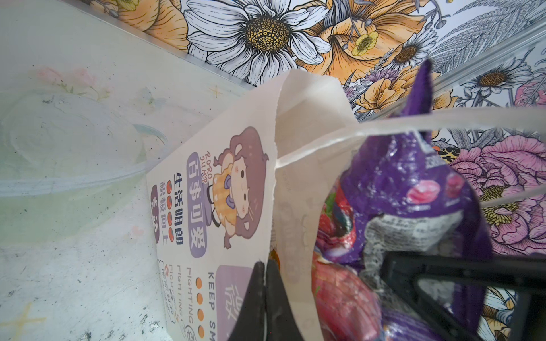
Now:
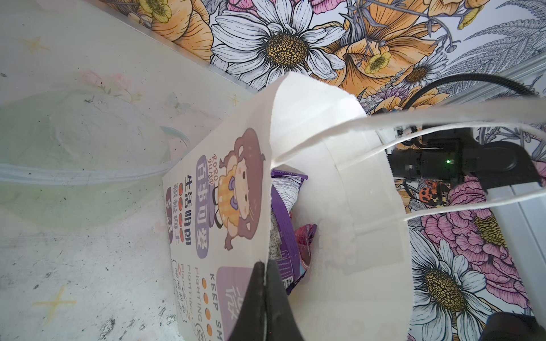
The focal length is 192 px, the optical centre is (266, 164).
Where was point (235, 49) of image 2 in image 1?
[213, 37]
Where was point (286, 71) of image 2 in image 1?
[269, 57]
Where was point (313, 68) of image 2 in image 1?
[298, 53]
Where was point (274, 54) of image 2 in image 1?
[255, 39]
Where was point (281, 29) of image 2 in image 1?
[259, 11]
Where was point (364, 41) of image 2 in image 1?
[349, 20]
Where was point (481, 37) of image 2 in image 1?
[471, 10]
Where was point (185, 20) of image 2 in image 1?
[154, 6]
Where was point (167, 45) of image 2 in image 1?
[137, 35]
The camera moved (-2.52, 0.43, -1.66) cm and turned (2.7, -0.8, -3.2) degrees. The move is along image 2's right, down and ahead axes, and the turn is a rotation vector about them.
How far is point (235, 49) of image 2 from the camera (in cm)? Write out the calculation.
Match in image 1: (213, 37)
Lens distortion: small, but non-square pixels can throw off triangulation
Depth by eye ≈ 46.9 cm
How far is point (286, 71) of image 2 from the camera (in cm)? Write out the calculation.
Match in image 1: (269, 57)
Lens distortion: small, but non-square pixels can throw off triangulation
Depth by eye ≈ 52.8 cm
